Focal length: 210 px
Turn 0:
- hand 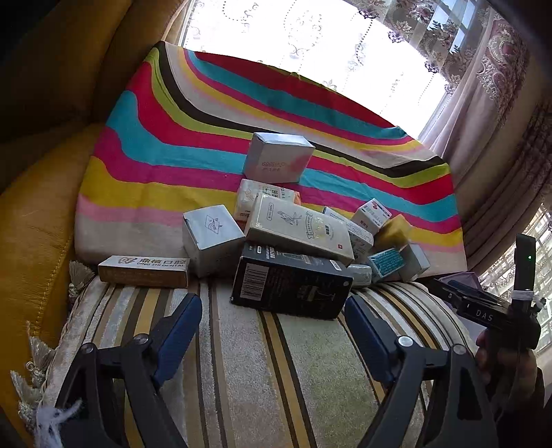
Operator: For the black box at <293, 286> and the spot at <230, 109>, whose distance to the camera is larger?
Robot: the spot at <230, 109>
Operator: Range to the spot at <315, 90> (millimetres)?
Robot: 555 mm
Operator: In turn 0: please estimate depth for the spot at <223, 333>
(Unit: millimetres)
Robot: 121 mm
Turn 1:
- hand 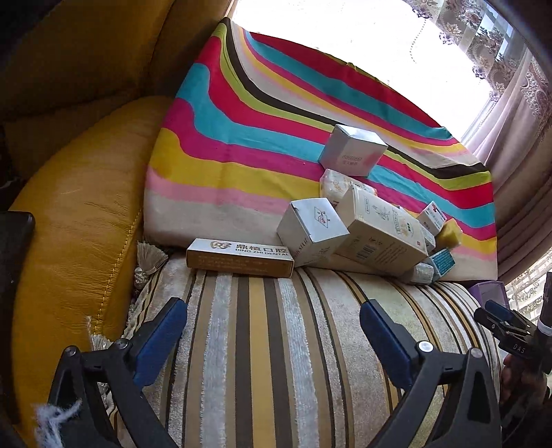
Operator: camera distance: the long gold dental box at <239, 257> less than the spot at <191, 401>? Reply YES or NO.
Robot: NO
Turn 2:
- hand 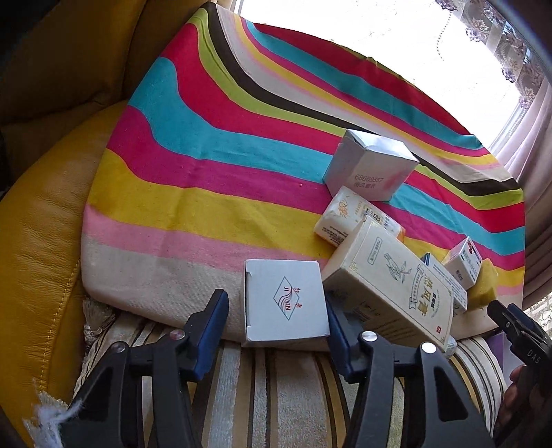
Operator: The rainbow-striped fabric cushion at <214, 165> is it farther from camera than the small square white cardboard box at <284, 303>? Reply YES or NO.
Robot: YES
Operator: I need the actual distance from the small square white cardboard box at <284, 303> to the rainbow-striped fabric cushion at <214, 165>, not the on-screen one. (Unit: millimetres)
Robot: 151 mm
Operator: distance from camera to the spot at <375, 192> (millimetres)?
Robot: 201 mm
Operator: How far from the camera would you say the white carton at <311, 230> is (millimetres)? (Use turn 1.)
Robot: 154 mm
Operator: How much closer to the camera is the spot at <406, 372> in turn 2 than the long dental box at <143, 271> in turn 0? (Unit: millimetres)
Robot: 79 mm
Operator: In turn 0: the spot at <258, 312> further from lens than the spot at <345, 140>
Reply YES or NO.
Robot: NO
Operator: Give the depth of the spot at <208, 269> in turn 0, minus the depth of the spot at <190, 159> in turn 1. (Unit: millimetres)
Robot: -47 mm
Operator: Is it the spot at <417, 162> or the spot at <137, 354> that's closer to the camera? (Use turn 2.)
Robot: the spot at <137, 354>
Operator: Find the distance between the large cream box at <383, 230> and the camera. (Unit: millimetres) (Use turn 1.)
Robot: 166 mm
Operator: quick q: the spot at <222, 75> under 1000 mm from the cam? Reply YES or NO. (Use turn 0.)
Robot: YES
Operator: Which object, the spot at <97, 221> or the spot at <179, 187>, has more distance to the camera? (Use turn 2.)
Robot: the spot at <179, 187>
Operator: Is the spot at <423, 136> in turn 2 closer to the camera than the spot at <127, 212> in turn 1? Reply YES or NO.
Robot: NO
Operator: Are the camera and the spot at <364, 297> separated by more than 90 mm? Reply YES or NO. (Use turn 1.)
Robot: YES
